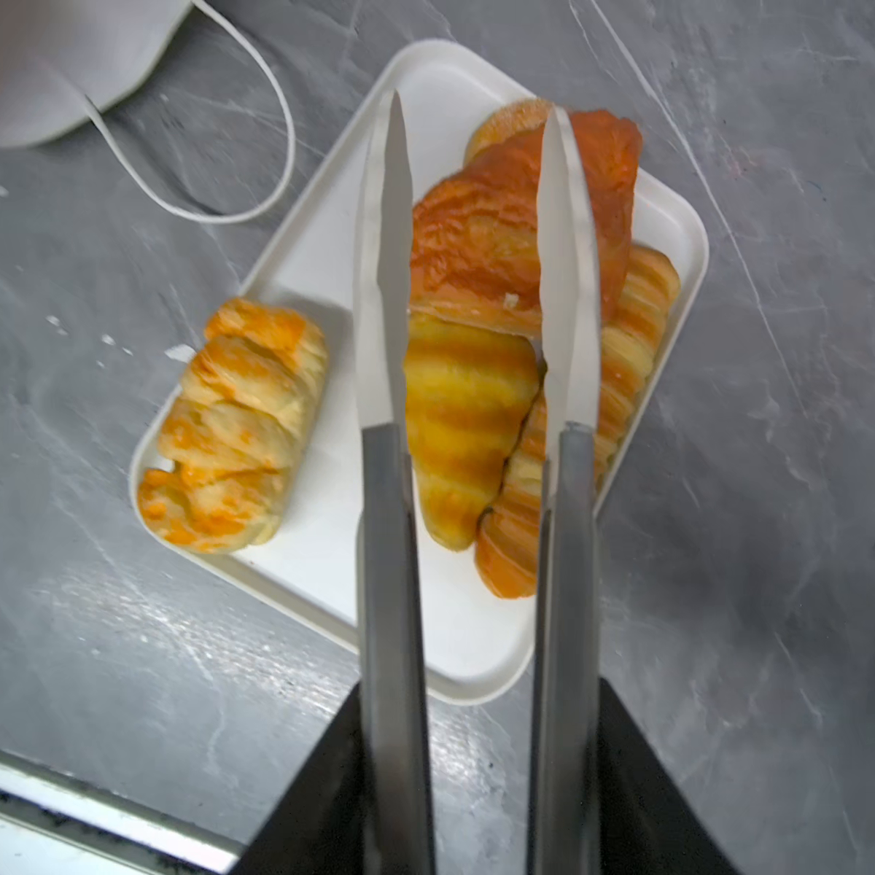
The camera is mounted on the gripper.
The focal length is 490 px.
If the robot visits the yellow croissant @ (467,409) first and then the ridged loaf @ (633,341), which way does it travel between them, left or right?
Right
From the camera's view, which way would the ridged loaf @ (633,341) have to be slid to move it away from the gripper, right or left?
Right
In pixel coordinates where y counts downward from the top row, which of the yellow croissant @ (467,409) or the orange-brown croissant @ (503,227) has the larger y value?
The yellow croissant
